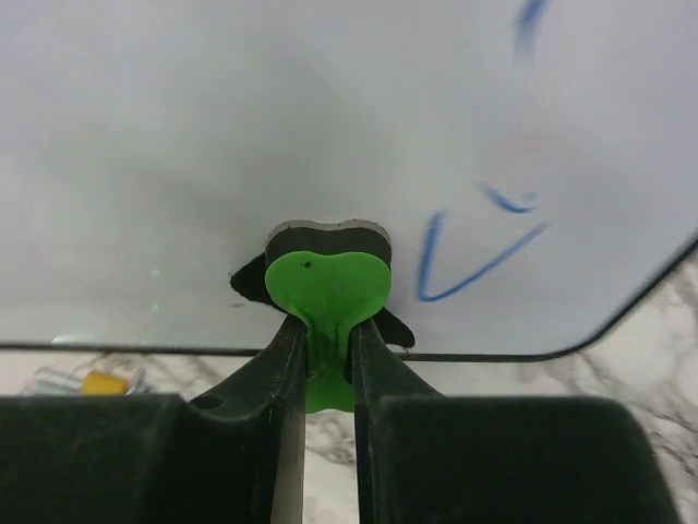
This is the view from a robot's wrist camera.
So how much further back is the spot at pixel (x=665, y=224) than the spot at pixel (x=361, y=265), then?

~8.2 cm

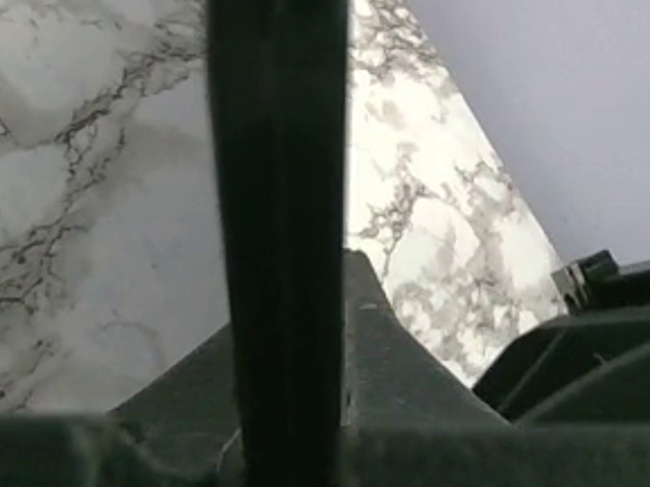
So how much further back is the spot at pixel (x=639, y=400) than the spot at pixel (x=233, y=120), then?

~13.5 cm

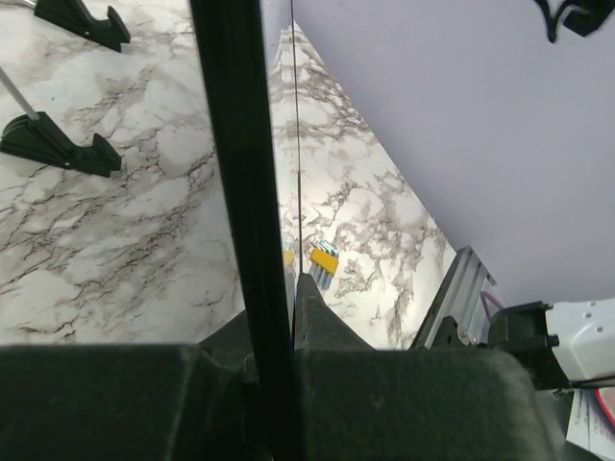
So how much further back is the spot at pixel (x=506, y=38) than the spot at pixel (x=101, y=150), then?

~27.1 cm

